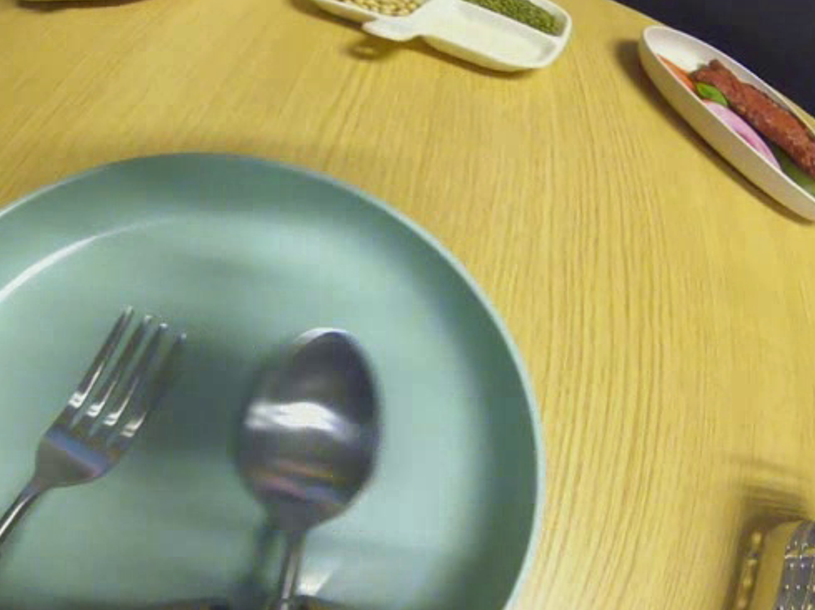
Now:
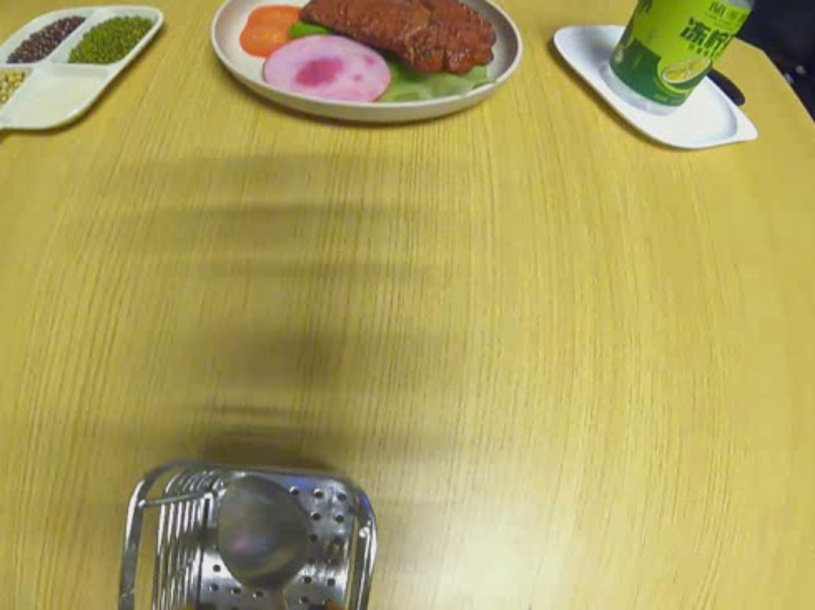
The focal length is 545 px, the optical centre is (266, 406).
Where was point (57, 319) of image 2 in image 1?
[588, 311]
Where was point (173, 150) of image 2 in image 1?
[647, 158]
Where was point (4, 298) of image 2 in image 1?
[493, 253]
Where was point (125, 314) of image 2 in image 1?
[669, 331]
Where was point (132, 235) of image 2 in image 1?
[648, 235]
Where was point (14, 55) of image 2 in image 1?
out of view
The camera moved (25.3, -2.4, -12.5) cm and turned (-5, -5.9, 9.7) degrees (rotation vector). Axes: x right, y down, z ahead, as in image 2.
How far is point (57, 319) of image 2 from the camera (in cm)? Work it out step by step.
In image 1: (588, 311)
Lens distortion: too large to triangulate
Depth by eye ≈ 29.1 cm
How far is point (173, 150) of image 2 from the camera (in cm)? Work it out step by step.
In image 1: (647, 158)
Lens distortion: too large to triangulate
Depth by eye ≈ 30.0 cm
